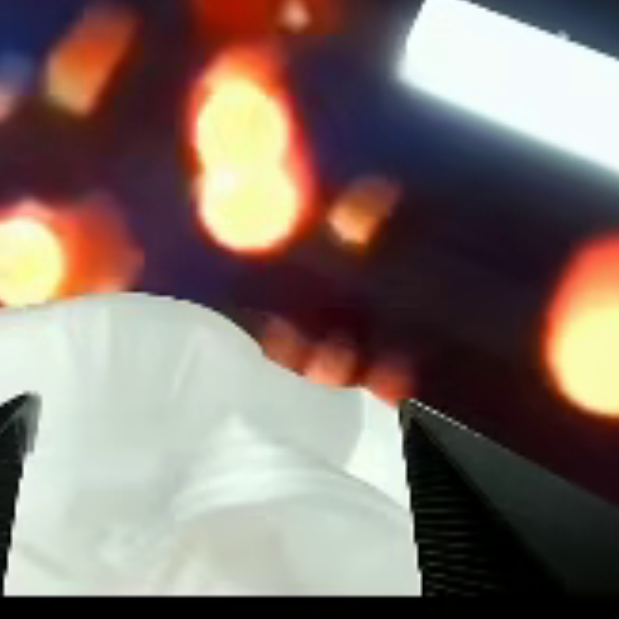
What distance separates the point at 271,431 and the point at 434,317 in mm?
77

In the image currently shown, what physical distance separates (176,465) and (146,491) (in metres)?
0.016

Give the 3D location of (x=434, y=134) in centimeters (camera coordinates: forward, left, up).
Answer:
(34.5, -4.8, 6.7)

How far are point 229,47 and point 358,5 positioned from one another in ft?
0.174

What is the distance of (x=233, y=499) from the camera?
0.314 metres

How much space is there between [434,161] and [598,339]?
90mm

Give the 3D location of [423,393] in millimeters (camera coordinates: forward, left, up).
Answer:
(339, -43, -32)

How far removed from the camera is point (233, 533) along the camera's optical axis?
315mm

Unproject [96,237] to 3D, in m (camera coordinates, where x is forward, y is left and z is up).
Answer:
(0.348, 0.086, 0.030)

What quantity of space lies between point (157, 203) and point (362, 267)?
86mm

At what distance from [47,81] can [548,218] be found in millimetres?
207

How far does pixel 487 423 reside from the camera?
1.109 feet

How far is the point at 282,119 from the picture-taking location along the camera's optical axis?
348 millimetres

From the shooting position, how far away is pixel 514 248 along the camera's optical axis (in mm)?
341

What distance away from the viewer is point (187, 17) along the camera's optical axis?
352 mm

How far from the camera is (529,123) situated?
0.343 metres

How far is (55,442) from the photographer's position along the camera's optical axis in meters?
0.322

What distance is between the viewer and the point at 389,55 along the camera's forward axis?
0.347 metres
